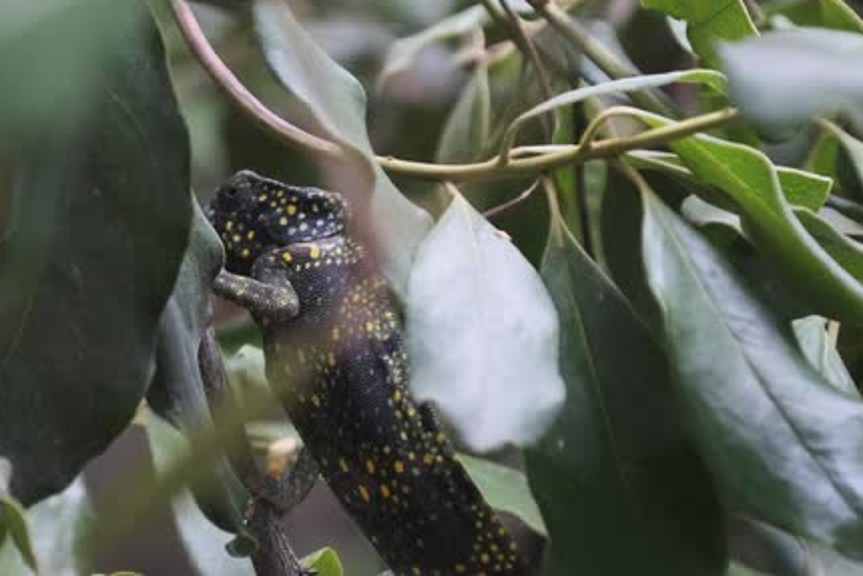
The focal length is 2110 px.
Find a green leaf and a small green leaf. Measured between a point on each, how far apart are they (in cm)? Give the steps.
Green leaf: at (63, 294), depth ≈ 43.3 cm
Small green leaf: at (187, 372), depth ≈ 47.9 cm
Gap in the image plane ≈ 3.0 cm
Depth gap = 47.9 − 43.3 = 4.6 cm
Straight-line distance = √(gap in the image plane² + depth gap²) = √(3.0² + 4.6²) = 5.5 cm
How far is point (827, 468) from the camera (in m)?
0.475
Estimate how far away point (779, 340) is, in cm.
49.3
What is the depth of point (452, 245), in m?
0.462
